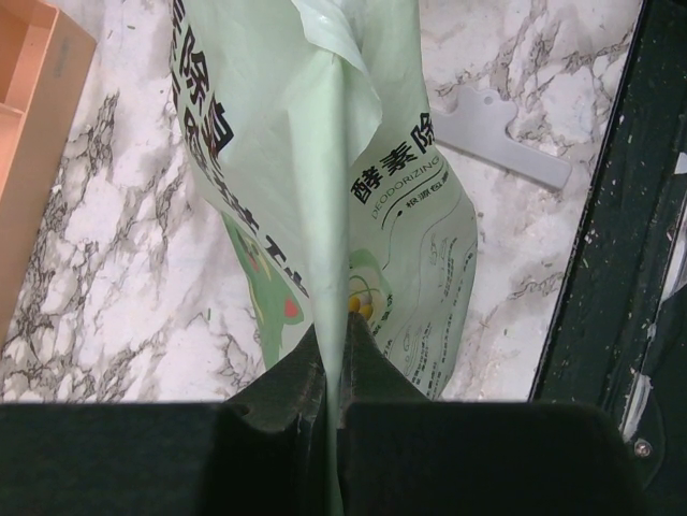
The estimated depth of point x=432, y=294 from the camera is eight inches.
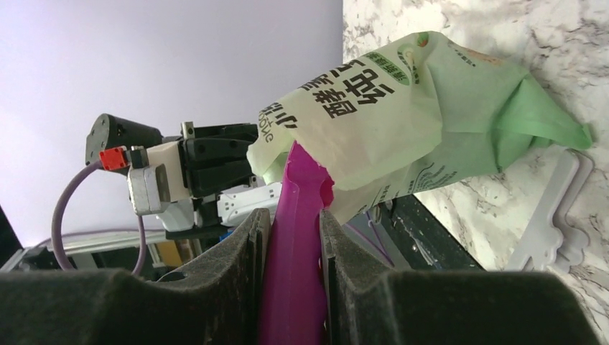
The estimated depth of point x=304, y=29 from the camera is thirty inches.
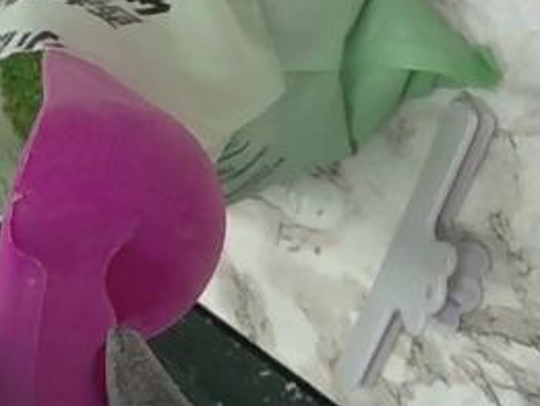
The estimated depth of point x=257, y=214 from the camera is twenty inches.
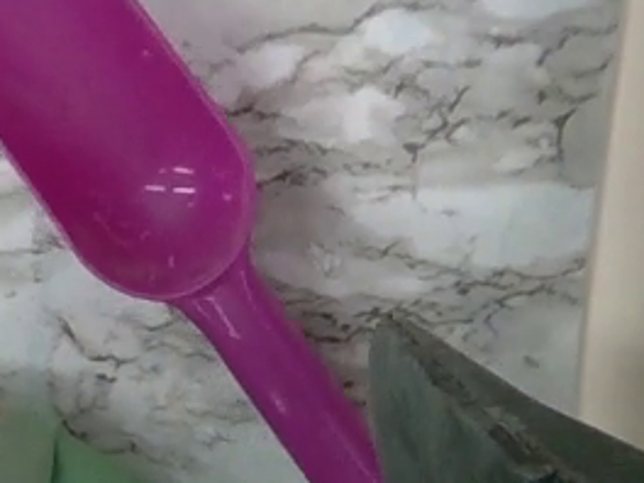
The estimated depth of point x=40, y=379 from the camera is fourteen inches.
